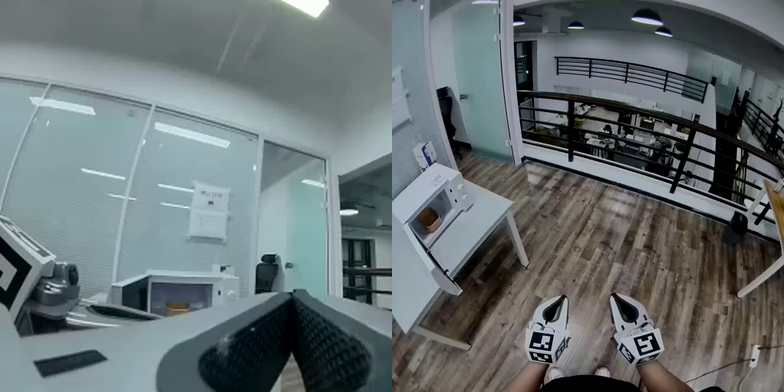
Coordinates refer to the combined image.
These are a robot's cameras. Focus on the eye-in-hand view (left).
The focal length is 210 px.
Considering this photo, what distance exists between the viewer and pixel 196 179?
6.369 feet

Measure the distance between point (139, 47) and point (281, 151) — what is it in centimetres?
194.6

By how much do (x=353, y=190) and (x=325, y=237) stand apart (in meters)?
3.160

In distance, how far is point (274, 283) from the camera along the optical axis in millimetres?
2864

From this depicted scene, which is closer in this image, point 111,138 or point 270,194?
point 111,138

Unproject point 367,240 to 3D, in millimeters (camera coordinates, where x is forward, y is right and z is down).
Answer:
(5101, 5154, 1527)

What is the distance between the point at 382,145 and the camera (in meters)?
1.491

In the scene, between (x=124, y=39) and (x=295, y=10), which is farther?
(x=124, y=39)

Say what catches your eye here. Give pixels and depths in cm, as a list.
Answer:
- microwave (181, 294): 118.4 cm

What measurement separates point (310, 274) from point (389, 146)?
1688 mm

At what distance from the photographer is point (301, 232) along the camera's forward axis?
2.410m

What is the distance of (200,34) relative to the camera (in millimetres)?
2297

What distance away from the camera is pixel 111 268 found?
1.707 metres

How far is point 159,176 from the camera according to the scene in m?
1.912

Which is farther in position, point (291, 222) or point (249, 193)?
point (291, 222)

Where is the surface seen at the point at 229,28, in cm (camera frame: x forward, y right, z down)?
(209.5, 21.7, -188.4)

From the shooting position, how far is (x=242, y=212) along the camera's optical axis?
1916 millimetres

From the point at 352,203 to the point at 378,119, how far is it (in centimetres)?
312.7
